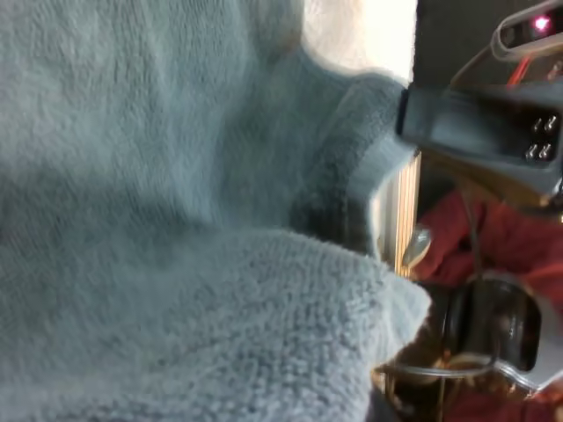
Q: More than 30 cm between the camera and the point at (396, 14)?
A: yes
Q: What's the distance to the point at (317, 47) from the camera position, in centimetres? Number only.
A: 35
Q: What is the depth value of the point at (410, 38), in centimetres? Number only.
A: 58
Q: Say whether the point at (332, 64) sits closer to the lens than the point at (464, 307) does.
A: yes
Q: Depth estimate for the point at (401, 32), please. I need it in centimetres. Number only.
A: 55
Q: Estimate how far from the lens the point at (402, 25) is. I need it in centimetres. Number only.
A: 55
